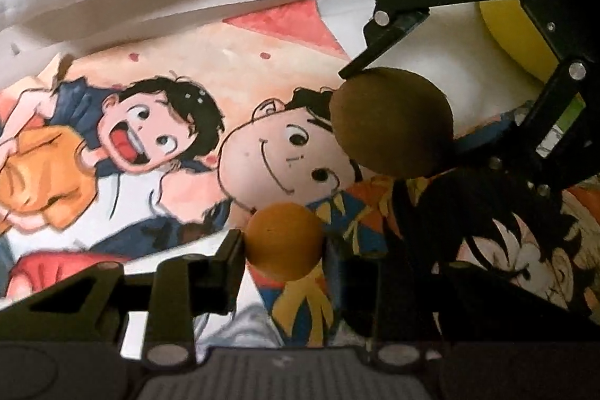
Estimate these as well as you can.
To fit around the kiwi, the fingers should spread 61 millimeters.
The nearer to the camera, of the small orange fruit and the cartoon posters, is the small orange fruit.
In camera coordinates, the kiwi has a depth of 175 millimeters.
